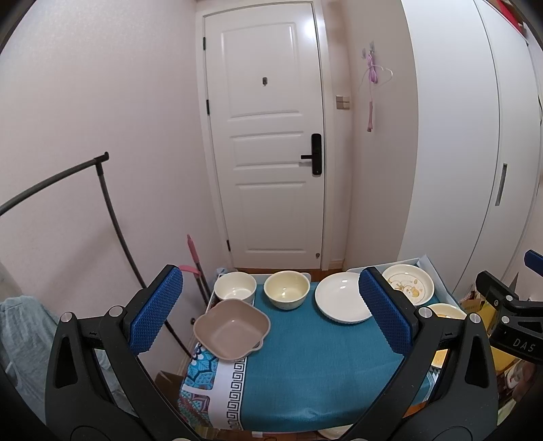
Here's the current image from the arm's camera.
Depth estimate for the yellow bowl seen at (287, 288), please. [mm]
548 millimeters.
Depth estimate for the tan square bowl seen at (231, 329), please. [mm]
449 millimeters.
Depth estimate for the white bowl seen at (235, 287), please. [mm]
556 millimeters.
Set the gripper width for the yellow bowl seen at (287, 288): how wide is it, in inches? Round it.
5 inches.
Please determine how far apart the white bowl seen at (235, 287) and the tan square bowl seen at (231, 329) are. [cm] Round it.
13 centimeters.
